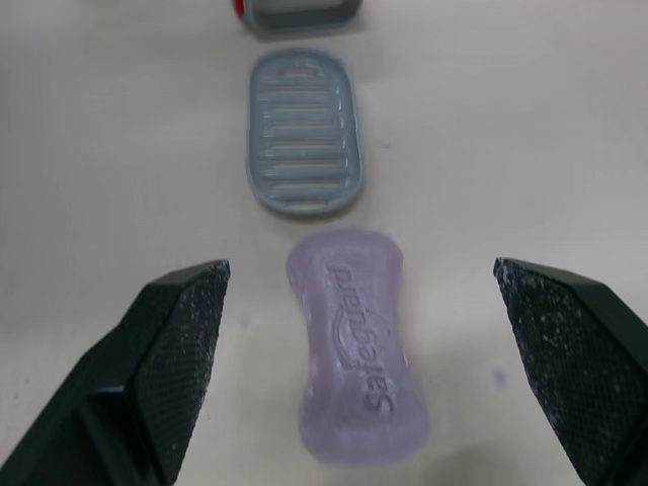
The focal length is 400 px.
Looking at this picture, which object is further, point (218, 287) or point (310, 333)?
point (310, 333)

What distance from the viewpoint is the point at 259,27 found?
203mm

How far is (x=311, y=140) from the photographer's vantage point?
18.5cm

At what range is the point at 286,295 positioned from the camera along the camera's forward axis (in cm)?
15.1

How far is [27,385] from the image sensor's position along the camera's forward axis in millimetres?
136

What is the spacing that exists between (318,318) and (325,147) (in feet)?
0.28

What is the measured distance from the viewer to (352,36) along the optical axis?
0.731 feet

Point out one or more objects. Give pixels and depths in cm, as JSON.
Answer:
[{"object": "soap", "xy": [359, 343], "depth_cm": 12.6}]

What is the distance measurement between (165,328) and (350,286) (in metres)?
0.08

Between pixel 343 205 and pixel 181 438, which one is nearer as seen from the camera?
pixel 181 438

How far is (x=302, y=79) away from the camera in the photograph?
201 millimetres

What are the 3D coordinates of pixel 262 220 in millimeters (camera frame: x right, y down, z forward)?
(-27, -10, 171)

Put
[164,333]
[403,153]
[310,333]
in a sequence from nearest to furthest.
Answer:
[164,333] → [310,333] → [403,153]

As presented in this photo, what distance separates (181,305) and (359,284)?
0.08m

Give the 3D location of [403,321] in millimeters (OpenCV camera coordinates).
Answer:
(28, 28, 144)

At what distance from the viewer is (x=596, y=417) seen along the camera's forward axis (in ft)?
0.21

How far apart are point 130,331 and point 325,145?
0.14m

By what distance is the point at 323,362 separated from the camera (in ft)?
0.41
